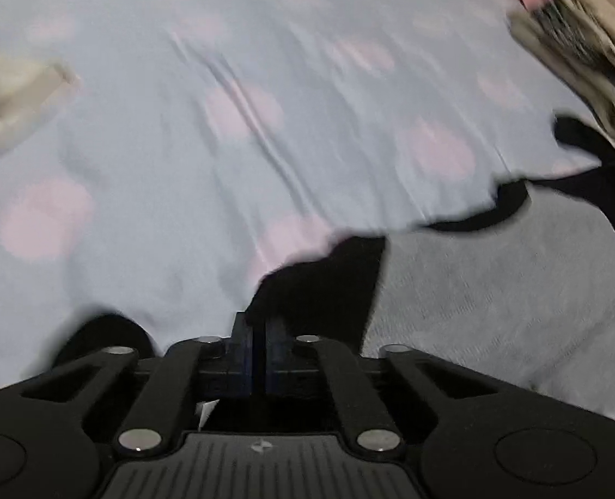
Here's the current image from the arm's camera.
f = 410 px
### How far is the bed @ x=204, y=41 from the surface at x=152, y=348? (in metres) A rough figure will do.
Just about 0.32 m.

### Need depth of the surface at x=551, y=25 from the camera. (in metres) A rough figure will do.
Looks like 0.48 m.

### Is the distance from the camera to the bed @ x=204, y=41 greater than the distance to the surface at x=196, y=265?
yep

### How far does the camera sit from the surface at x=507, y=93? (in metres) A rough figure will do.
It's about 0.44 m away.

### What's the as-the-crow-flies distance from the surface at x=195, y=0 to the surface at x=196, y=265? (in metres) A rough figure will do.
Close to 0.38 m.

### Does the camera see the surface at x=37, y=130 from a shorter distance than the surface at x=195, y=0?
yep

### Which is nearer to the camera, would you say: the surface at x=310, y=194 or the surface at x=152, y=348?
the surface at x=152, y=348

